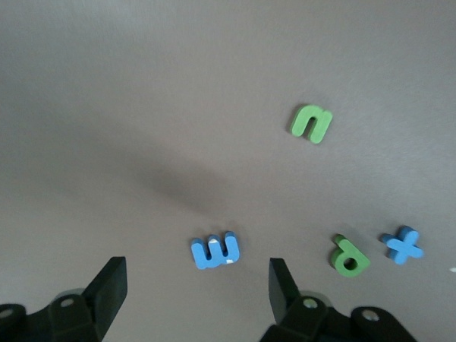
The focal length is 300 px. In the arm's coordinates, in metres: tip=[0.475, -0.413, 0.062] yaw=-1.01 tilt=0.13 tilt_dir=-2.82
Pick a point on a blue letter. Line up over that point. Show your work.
Blue letter: pixel (215, 251)
Going straight down, the gripper lands at: (205, 225)
Offset right in the image ≈ 0.007 m
Offset up in the image ≈ -0.020 m
Image right, in the arm's axes = (cos(yaw), sin(yaw)) = (cos(-1.01), sin(-1.01)) = (0.532, -0.847)
Image up, in the arm's axes = (-sin(yaw), cos(yaw)) = (0.847, 0.532)
Move = offset right · image right + offset up · image up = 0.007 · (0.532, -0.847) + (-0.020) · (0.847, 0.532) = (-0.013, -0.017) m
Target = tip + move = (0.475, -0.413) + (-0.013, -0.017) = (0.462, -0.430) m
Length of the move = √((-0.013)² + (-0.017)²) = 0.021 m
Lined up before the move (within 0.02 m)? 0.021 ≥ 0.02, so no
